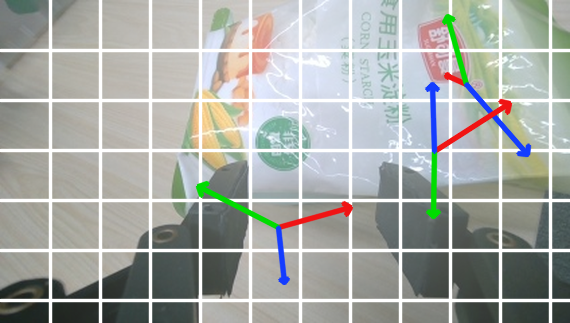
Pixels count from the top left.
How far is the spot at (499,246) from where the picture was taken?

6.3 centimetres

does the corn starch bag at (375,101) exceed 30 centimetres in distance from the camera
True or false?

false

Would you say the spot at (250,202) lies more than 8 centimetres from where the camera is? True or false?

true

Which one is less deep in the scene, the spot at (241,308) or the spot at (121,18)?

the spot at (241,308)

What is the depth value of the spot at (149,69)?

27.0 centimetres

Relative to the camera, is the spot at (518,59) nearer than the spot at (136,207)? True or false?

true

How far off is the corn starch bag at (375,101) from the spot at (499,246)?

9.0 centimetres

